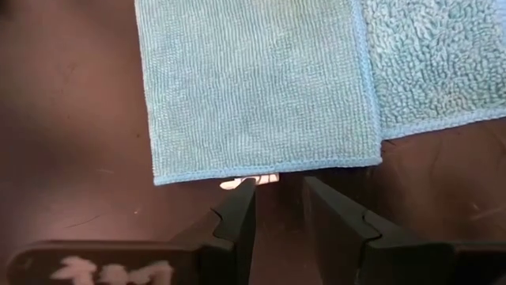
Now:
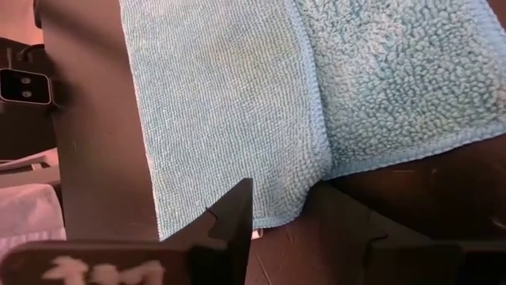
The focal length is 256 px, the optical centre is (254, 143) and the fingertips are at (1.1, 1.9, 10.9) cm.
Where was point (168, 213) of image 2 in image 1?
[169, 151]
